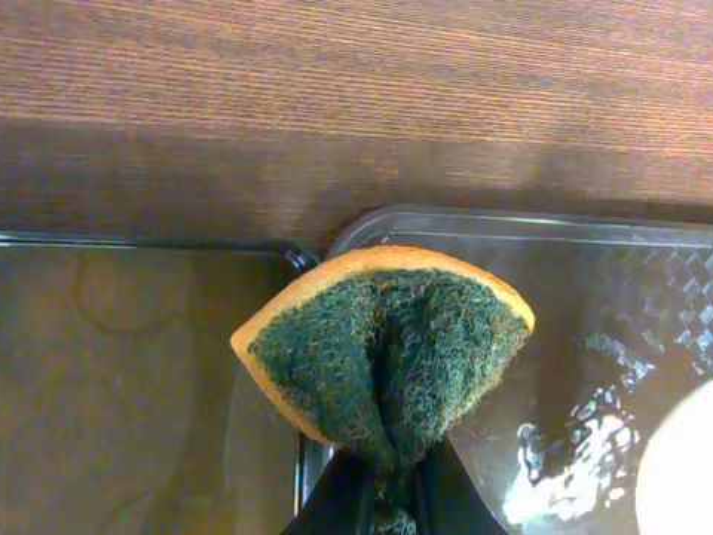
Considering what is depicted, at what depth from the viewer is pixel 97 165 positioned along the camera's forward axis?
0.758 feet

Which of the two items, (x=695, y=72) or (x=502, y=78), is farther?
(x=695, y=72)

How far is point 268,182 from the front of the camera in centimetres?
24.7

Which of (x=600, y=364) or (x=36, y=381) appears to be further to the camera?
(x=600, y=364)

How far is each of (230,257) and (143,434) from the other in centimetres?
9.7

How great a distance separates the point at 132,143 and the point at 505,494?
28.9cm

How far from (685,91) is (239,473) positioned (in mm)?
358

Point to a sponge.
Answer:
(391,349)

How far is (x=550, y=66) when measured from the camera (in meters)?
0.275

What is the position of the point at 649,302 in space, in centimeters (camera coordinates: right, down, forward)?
(19.6, 2.3, 30.5)

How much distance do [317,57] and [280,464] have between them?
213 millimetres

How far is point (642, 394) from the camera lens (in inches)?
12.28

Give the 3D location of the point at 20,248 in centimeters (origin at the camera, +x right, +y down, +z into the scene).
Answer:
(-14.8, -0.8, 22.5)

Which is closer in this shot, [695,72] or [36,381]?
[36,381]

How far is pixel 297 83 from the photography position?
0.808 feet

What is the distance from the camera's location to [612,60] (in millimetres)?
283

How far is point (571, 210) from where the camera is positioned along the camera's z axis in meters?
0.286

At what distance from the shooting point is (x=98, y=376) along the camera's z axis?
0.781 feet
